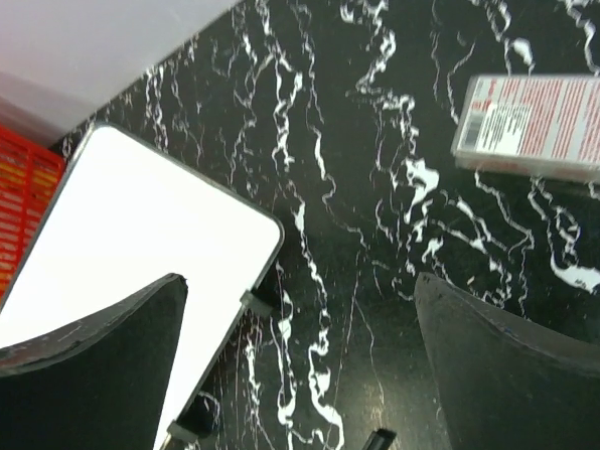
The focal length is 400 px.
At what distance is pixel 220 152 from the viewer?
0.490 m

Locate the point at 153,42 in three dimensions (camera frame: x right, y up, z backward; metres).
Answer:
(-0.217, 0.270, -0.589)

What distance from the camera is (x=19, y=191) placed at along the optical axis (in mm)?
597

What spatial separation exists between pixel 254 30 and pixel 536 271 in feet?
1.428

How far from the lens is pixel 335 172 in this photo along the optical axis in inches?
15.39

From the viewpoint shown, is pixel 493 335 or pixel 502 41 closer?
pixel 493 335

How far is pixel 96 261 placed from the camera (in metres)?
0.378

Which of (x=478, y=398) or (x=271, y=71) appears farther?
(x=271, y=71)

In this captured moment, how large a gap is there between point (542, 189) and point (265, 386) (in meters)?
0.293

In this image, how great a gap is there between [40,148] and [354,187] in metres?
0.558

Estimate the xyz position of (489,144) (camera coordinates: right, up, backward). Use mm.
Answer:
(141, 60, -289)

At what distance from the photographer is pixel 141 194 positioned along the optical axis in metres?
0.373

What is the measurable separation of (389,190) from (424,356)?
0.145m

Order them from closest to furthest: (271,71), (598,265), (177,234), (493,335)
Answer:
1. (493,335)
2. (598,265)
3. (177,234)
4. (271,71)

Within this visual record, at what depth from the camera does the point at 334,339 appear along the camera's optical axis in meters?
0.348

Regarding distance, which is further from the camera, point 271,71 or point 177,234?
point 271,71

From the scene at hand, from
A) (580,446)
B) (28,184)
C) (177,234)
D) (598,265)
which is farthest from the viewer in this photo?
(28,184)

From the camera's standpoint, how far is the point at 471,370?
0.326 ft

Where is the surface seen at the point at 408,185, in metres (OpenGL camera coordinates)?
(0.096, 0.034, -0.347)

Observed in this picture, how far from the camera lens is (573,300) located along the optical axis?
0.857ft

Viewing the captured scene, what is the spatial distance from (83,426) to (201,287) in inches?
12.05

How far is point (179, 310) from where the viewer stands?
0.455 ft

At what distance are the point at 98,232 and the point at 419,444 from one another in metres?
0.335
